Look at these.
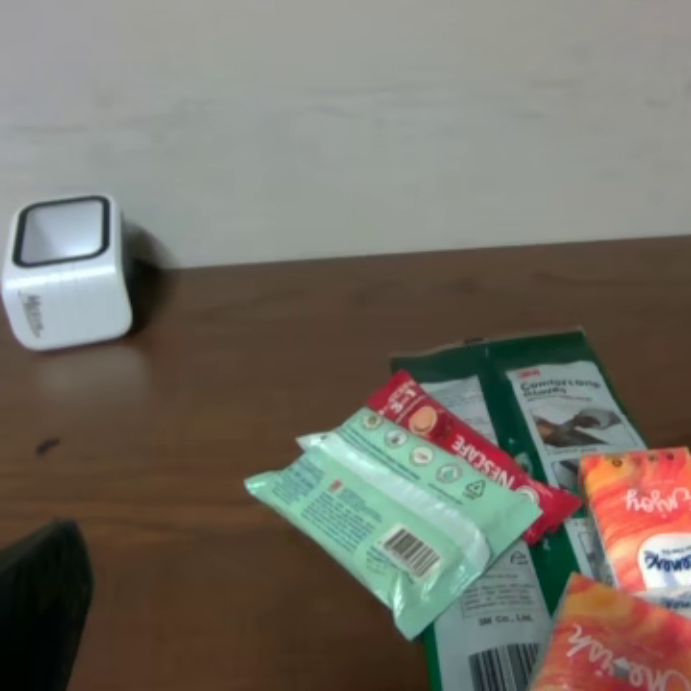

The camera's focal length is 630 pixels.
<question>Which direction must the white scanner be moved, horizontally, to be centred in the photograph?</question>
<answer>Right.</answer>
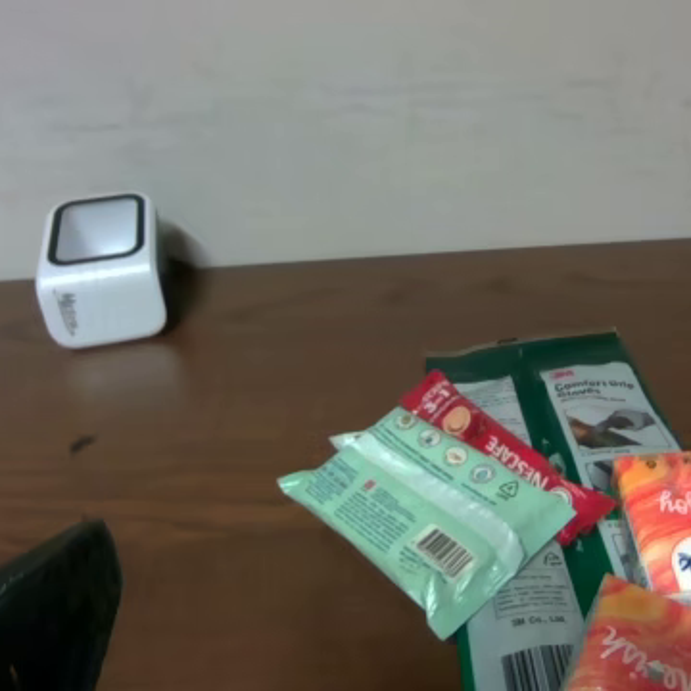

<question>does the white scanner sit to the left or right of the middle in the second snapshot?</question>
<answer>Left.</answer>
